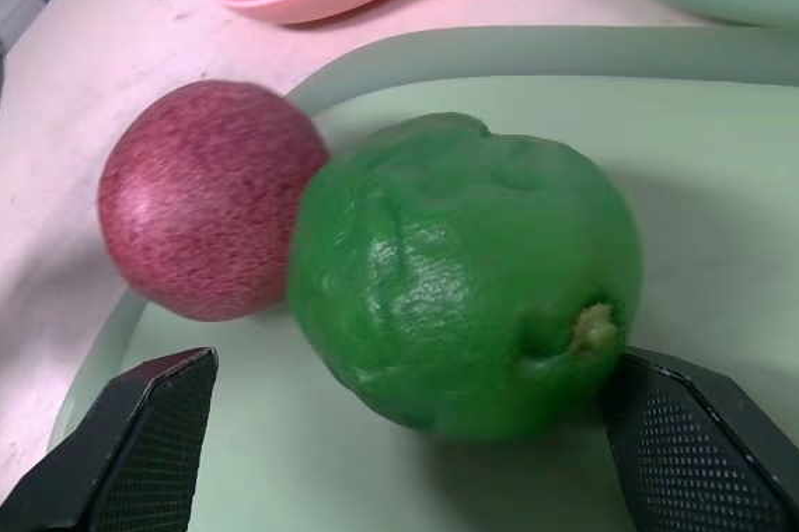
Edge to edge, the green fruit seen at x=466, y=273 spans 56 mm.
